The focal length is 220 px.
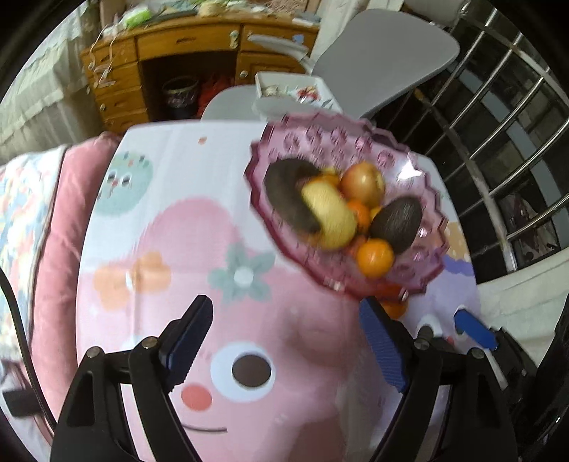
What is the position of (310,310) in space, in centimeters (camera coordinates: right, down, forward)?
(3.1, 7.7, 23.5)

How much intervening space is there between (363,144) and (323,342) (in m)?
0.287

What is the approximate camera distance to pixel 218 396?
179 mm

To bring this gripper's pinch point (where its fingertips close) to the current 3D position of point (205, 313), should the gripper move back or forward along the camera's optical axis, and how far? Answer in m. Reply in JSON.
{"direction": "back", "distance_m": 0.033}

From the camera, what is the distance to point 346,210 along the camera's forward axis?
202 millimetres

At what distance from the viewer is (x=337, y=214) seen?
0.651ft

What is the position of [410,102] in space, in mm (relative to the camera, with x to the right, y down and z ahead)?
(451, -491, 561)

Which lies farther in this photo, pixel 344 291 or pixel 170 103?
pixel 170 103

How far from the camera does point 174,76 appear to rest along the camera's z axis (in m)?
0.984

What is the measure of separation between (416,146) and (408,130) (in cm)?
7.7

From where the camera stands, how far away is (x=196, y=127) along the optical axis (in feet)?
1.015

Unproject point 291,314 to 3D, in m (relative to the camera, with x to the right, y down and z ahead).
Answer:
(0.008, 0.080, 0.230)

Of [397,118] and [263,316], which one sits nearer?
[263,316]

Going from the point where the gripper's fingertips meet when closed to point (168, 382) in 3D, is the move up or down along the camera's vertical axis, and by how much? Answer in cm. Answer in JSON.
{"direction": "down", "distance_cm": 1.7}

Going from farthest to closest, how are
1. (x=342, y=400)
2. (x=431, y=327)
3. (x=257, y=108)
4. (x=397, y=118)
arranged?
(x=397, y=118) → (x=257, y=108) → (x=431, y=327) → (x=342, y=400)

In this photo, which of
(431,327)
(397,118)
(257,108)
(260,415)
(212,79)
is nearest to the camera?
(260,415)

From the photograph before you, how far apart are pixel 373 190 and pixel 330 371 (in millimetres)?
221

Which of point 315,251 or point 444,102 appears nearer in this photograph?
point 315,251

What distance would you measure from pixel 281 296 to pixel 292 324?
1.32 inches

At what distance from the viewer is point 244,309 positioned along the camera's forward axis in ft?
0.730

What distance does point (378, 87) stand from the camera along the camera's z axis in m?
0.397

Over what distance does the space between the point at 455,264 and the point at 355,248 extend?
248 millimetres

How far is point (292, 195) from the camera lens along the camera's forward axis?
0.196 metres

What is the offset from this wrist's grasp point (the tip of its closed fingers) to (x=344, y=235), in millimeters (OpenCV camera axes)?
(58, -40, 74)

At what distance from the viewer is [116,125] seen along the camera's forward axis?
2.858 feet

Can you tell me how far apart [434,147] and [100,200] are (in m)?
0.814

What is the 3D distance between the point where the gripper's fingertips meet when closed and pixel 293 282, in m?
0.115
